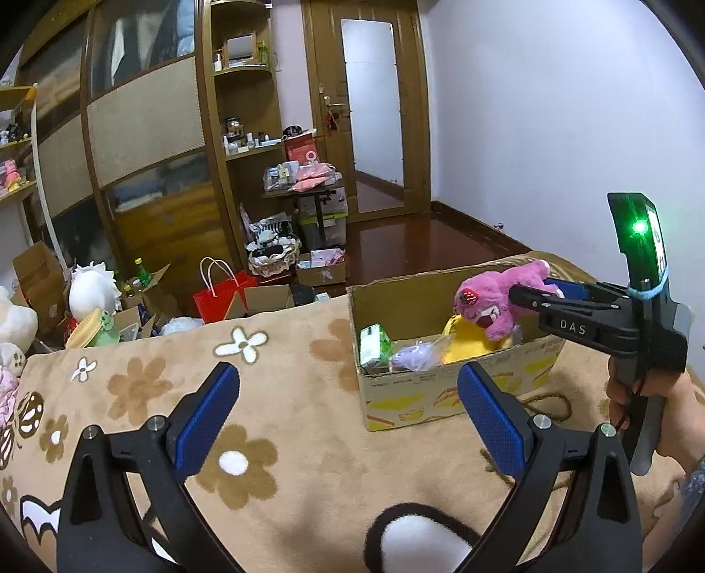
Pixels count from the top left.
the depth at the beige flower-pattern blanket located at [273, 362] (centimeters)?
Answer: 38.6
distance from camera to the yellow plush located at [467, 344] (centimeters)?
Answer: 27.6
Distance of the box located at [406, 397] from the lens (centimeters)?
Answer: 24.1
